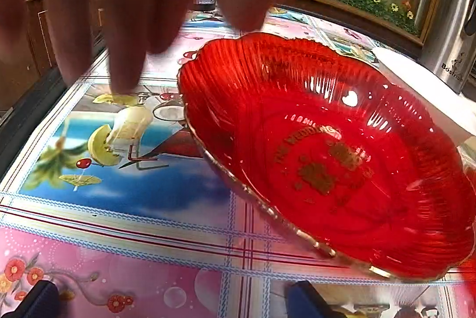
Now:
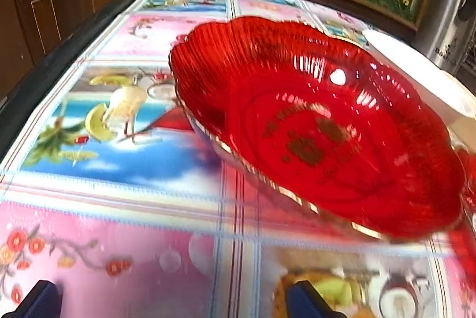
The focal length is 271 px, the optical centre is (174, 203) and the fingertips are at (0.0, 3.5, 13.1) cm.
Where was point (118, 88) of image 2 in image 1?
[123, 109]
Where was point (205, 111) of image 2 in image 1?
[213, 134]
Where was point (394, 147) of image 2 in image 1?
[406, 172]
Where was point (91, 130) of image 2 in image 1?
[94, 152]
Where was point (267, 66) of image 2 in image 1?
[277, 87]
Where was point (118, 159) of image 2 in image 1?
[122, 185]
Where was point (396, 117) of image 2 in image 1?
[407, 140]
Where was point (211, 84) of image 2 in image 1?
[219, 105]
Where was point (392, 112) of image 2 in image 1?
[403, 135]
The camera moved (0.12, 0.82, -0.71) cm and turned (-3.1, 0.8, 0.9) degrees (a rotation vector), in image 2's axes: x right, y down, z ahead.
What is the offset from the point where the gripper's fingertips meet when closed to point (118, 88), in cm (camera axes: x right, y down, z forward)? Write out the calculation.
Same point in image 1: (123, 109)
Lens distortion: too large to triangulate
Estimated depth ≈ 19.3 cm
Right of the camera ≈ -4.3 cm
Down from the camera ≈ -8.8 cm
From the fingertips = (right, down, depth) - fingertips = (-4.3, -8.8, 19.3) - (0.0, 3.5, 13.1) = (-4.3, -12.3, 6.2) cm
Between the fingers? no
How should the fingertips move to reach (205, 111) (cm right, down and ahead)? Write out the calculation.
Same point in image 1: (213, 134)
Lens distortion: small
Corrected for the turn = (213, 134) rotated by (3.1, -0.8, -0.9) degrees = (208, 118)
Shift in y = 118 - 111 = 7 px, too small to triangulate
Estimated depth ≈ 16.0 cm
Right of the camera ≈ 1.9 cm
Down from the camera ≈ -5.7 cm
From the fingertips = (right, down, depth) - fingertips = (1.9, -5.7, 16.0) - (0.0, 3.5, 13.1) = (1.9, -9.2, 2.9) cm
Between the fingers? no
